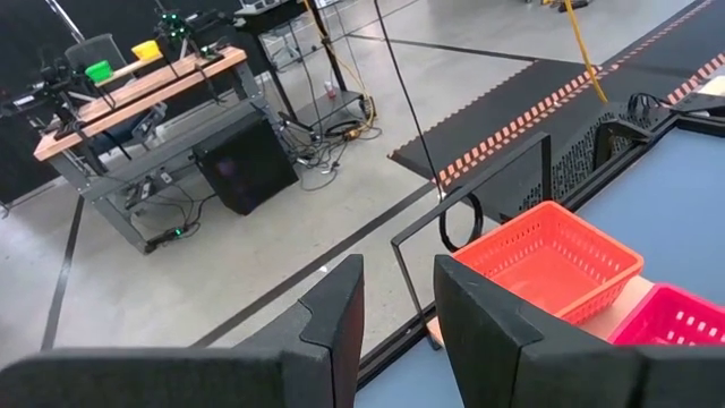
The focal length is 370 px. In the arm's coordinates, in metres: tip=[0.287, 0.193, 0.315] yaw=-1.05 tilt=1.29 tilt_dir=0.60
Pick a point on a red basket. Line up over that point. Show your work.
Red basket: pixel (675, 319)
Where the gripper would land: below the picture
Gap right in the picture ≈ 0.185 m
Gap up in the picture ≈ 0.106 m
Picture right, in the arm's axes = (cos(yaw), sin(yaw)) = (cos(-1.05), sin(-1.05)) = (0.498, -0.867)
Picture up, in the arm's axes = (-sin(yaw), cos(yaw)) = (0.867, 0.498)
Move = gap right × picture right + gap up × picture up = 0.185 × (0.498, -0.867) + 0.106 × (0.867, 0.498) = (0.184, -0.108) m
Target = tip + move = (0.287, 0.193) + (0.184, -0.108) = (0.471, 0.085) m
Length of the move = √(0.184² + (-0.108)²) = 0.213 m
Lined up before the move (within 0.02 m)? 0.213 ≥ 0.02, so no
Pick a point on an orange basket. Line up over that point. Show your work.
Orange basket: pixel (552, 260)
Where the gripper would land: below the picture
Gap right in the picture ≈ 0.129 m
Gap up in the picture ≈ 0.206 m
Picture right, in the arm's axes = (cos(yaw), sin(yaw)) = (cos(-1.05), sin(-1.05)) = (0.498, -0.867)
Picture up, in the arm's axes = (-sin(yaw), cos(yaw)) = (0.867, 0.498)
Move = gap right × picture right + gap up × picture up = 0.129 × (0.498, -0.867) + 0.206 × (0.867, 0.498) = (0.243, -0.009) m
Target = tip + move = (0.287, 0.193) + (0.243, -0.009) = (0.530, 0.184) m
Length of the move = √(0.243² + (-0.009)²) = 0.243 m
Lined up before the move (within 0.02 m)? 0.243 ≥ 0.02, so no
